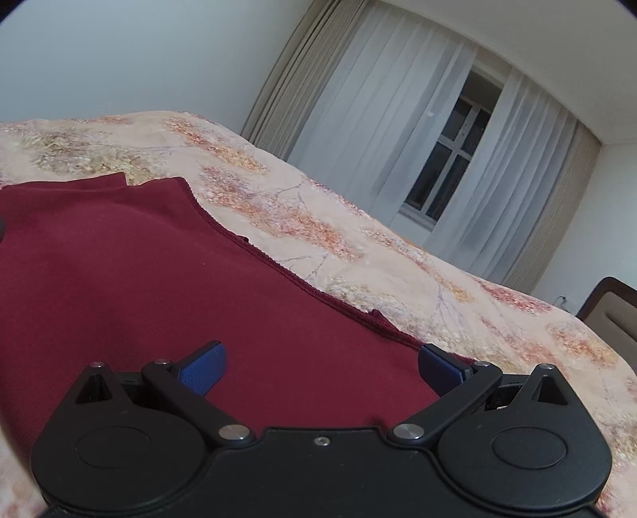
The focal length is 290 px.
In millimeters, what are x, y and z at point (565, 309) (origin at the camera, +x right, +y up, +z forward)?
(1970, -295, 1797)

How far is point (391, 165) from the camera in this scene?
2.547m

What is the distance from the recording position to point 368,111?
2440 mm

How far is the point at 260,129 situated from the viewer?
2.638 m

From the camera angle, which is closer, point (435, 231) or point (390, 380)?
point (390, 380)

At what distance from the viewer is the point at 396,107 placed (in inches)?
93.36

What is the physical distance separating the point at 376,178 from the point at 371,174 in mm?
57

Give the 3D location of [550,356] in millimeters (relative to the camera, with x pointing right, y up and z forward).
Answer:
(506, -183, 497)

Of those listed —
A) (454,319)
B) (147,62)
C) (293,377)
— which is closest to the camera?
(293,377)

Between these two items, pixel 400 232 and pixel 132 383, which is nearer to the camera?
pixel 132 383

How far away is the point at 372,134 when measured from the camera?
8.188 ft

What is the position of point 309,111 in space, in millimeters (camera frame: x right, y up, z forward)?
(-130, 1532, 2518)

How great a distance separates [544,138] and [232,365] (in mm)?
3243

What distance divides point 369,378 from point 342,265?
226mm

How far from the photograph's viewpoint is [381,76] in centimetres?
230.1

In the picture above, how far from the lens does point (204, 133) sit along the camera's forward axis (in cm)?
64.1

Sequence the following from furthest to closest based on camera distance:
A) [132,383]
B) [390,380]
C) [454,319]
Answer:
[454,319]
[390,380]
[132,383]

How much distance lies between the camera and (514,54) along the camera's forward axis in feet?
5.711

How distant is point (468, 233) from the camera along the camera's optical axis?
2.544 meters

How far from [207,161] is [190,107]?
5.919 feet

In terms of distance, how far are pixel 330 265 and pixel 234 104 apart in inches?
98.65

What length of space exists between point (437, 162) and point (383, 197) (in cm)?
105.9

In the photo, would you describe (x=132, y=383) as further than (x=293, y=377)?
No
